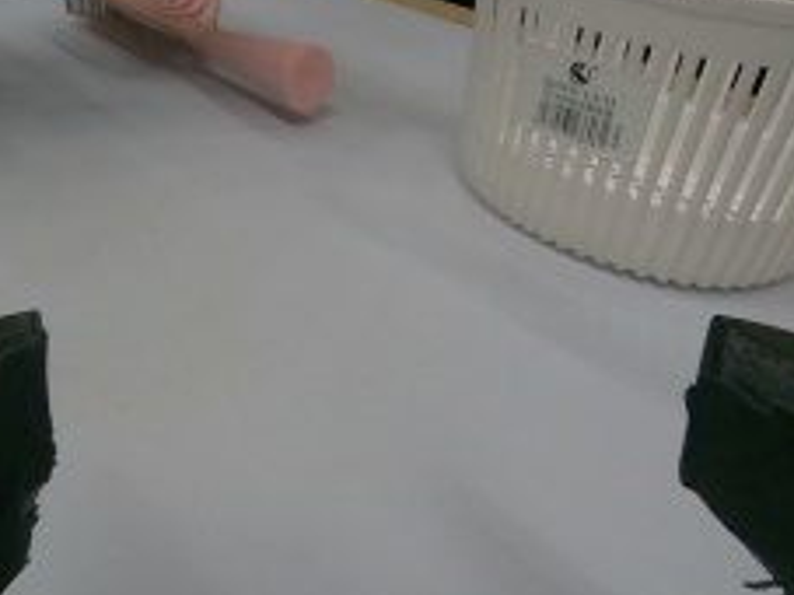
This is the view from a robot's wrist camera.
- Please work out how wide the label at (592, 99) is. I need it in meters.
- 0.025 m
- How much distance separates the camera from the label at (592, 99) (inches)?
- 9.8 in
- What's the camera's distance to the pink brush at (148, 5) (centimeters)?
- 43.5 cm
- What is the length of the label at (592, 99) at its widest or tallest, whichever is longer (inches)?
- 1.7 in
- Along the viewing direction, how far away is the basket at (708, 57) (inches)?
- 8.7 in
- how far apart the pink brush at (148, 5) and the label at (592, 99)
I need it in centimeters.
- 28.0 cm
